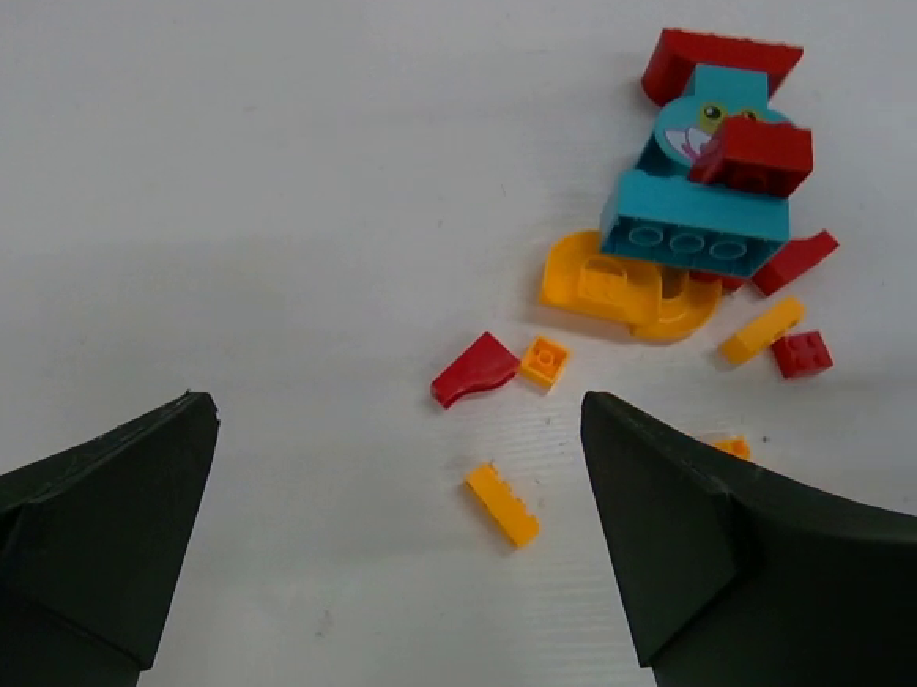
(1) If this photo were rotated 90 degrees counterclockwise, would the small red block located at (802, 254) end up nearer the top or bottom?
Solution: top
(2) If the frame were rotated by two half-turns, where would the small red block located at (802, 254) sit relative to the small red plastic brick located at (487, 364), right or left?
Solution: right
